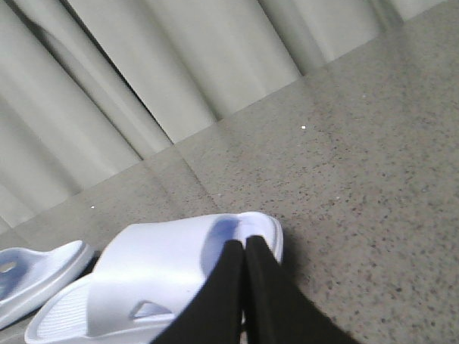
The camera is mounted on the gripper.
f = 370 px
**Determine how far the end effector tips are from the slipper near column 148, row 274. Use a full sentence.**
Distance from the claw tips to the slipper near column 148, row 274 is estimated at 141mm.

